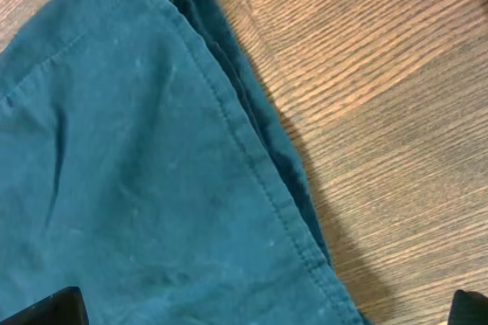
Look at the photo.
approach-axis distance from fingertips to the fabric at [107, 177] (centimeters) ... 13.6
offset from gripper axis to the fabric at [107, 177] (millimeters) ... left: 104, down: 30
